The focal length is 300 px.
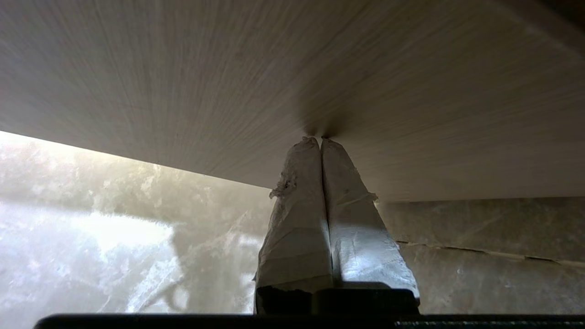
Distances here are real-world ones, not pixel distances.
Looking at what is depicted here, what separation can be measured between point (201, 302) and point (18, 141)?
0.340 meters

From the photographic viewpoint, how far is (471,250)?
0.751ft

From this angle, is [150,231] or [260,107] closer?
[260,107]

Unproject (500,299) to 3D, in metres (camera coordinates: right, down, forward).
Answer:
(0.143, 0.094, 0.201)

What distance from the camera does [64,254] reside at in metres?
0.395

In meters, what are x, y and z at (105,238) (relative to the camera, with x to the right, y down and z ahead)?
(-0.268, 0.107, 0.417)

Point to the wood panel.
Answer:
(206, 82)

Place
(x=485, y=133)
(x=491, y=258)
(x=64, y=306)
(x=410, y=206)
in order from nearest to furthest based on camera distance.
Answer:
(x=485, y=133) → (x=491, y=258) → (x=410, y=206) → (x=64, y=306)

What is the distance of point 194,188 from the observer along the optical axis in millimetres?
476

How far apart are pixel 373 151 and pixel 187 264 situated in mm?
402

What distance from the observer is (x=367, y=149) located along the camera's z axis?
0.144 metres

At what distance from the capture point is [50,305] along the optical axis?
0.381m

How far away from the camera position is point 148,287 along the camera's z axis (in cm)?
42.8

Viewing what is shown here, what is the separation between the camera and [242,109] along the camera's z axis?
120mm

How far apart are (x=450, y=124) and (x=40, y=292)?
50.7 cm

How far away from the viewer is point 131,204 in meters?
0.437

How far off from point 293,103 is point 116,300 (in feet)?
1.466

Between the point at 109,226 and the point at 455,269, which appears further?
the point at 109,226
